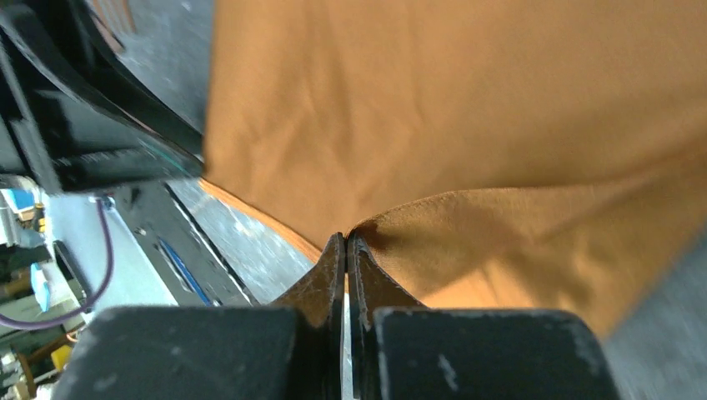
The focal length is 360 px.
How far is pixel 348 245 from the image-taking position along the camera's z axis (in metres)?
0.130

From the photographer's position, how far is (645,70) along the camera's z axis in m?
0.109

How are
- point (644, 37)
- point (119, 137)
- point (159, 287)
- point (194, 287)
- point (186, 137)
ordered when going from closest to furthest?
point (644, 37)
point (119, 137)
point (186, 137)
point (194, 287)
point (159, 287)

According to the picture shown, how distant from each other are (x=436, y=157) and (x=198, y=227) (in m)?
0.240

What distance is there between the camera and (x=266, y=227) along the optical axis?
0.251 metres

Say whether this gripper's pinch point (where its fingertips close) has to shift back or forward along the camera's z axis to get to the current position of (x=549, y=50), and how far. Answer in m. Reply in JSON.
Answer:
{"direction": "back", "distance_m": 0.026}

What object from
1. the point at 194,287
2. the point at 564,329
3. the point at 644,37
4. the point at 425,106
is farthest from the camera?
the point at 194,287

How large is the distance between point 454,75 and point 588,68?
46 mm

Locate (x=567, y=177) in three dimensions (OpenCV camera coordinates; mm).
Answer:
(79, -9, 130)

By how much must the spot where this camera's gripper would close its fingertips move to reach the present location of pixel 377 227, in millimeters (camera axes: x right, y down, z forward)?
(13, -4, 19)

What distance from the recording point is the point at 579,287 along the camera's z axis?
13.1cm

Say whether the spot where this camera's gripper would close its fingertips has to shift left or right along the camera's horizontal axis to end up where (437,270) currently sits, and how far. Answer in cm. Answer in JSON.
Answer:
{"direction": "right", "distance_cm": 4.0}

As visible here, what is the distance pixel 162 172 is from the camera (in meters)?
0.238

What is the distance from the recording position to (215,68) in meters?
0.231

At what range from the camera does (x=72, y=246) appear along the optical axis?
2.157 feet

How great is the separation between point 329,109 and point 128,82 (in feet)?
0.471

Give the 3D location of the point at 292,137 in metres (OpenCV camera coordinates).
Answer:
(-0.034, -0.037, 0.206)

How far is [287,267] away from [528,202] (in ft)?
0.535

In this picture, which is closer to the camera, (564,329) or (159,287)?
(564,329)

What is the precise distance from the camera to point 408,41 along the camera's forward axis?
15.4cm

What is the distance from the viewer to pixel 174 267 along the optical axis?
0.362 meters

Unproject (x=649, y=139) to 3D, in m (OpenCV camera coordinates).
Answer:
(0.094, -0.020, 0.113)

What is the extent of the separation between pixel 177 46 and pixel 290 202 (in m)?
0.161

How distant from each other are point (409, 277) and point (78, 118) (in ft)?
0.671

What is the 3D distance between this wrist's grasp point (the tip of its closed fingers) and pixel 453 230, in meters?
0.046

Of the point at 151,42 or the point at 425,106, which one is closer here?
the point at 425,106

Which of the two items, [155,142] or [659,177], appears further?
[155,142]
